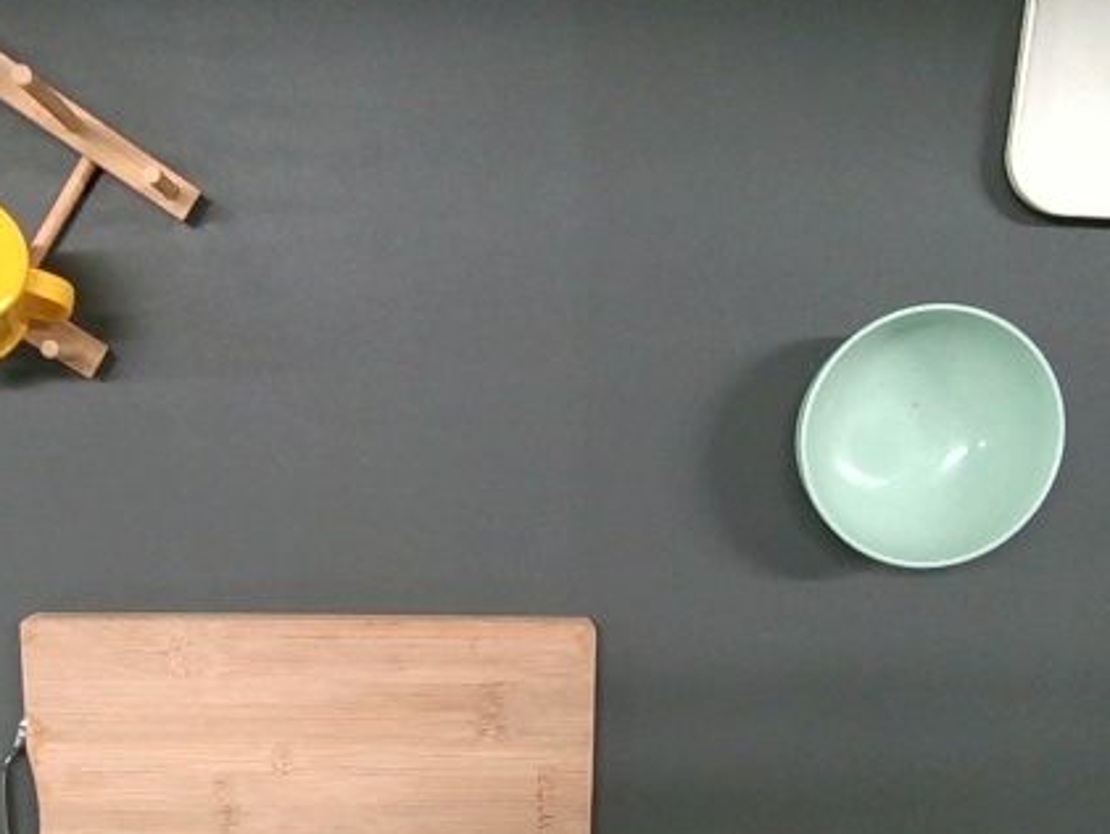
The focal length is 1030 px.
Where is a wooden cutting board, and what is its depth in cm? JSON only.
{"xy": [301, 808], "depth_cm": 60.4}
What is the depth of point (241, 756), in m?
0.60
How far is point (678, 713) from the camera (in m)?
0.60
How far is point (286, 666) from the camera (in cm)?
59.1
